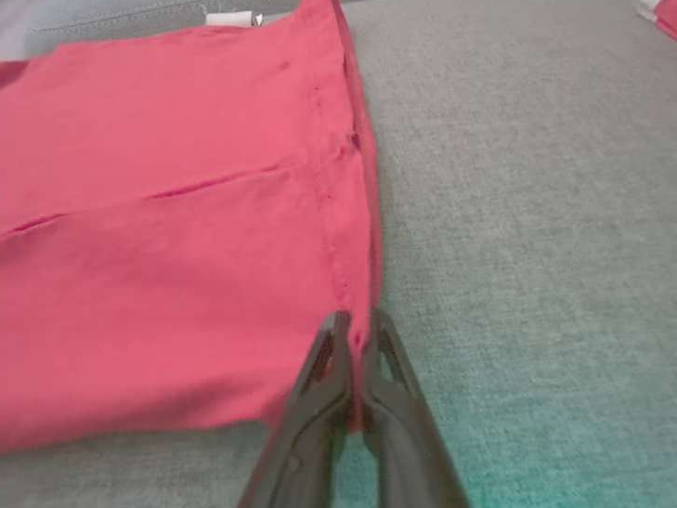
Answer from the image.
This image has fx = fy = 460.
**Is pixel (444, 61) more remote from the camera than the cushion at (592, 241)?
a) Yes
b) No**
a

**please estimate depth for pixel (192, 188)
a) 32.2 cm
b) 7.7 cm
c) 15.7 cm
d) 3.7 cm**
c

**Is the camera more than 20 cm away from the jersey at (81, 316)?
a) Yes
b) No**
b

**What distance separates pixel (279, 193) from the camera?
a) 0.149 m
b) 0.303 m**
a

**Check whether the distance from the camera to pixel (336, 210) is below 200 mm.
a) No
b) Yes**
b

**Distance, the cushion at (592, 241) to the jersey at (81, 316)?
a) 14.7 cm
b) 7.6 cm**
a

